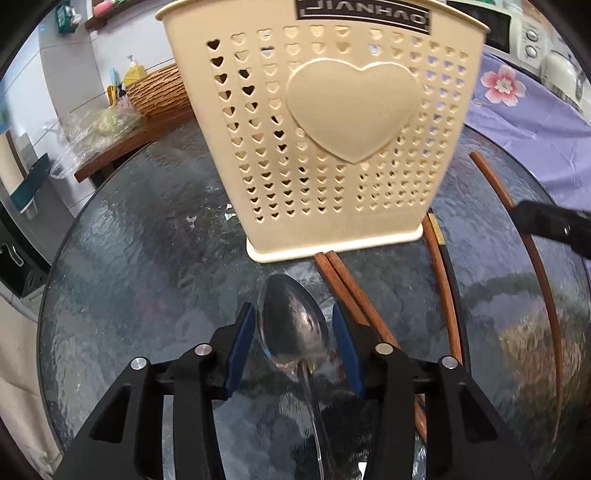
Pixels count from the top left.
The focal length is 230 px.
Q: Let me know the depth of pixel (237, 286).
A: approx. 148 millimeters
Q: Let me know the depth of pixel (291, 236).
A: approx. 140 millimeters
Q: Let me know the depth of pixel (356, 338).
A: approx. 85 millimeters
